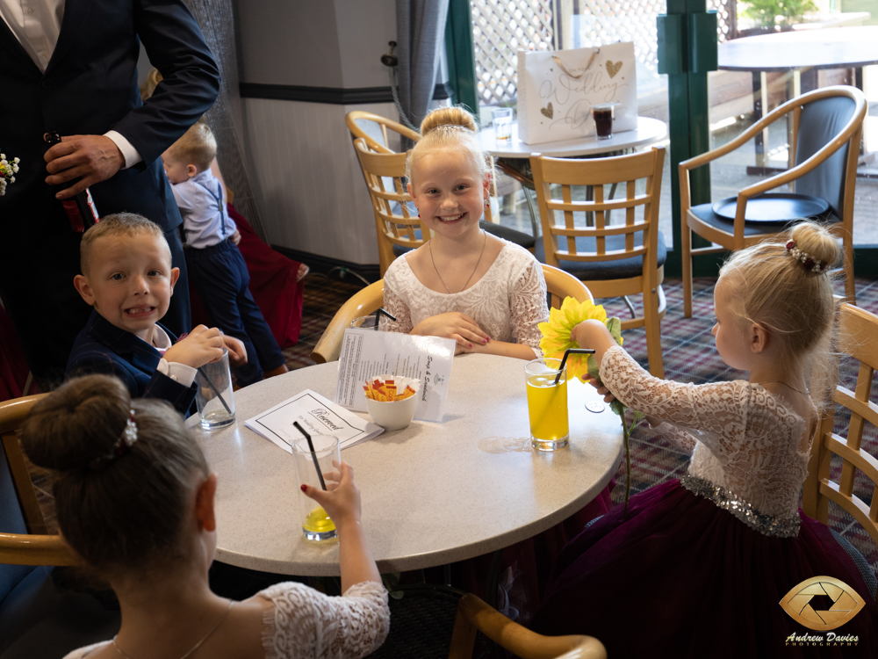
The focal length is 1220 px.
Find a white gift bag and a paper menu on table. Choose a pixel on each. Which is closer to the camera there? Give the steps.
White gift bag: at (574, 90), depth ≈ 383.2 cm
Paper menu on table: at (311, 421), depth ≈ 197.7 cm
Depths: 197.7 < 383.2
Closer to the camera: paper menu on table
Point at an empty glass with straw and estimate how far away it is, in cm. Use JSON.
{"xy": [314, 476], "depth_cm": 168.5}
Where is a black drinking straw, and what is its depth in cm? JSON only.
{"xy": [312, 453], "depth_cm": 167.0}
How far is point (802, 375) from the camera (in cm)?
186.4
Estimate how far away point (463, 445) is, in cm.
186.6
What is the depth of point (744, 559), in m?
1.82
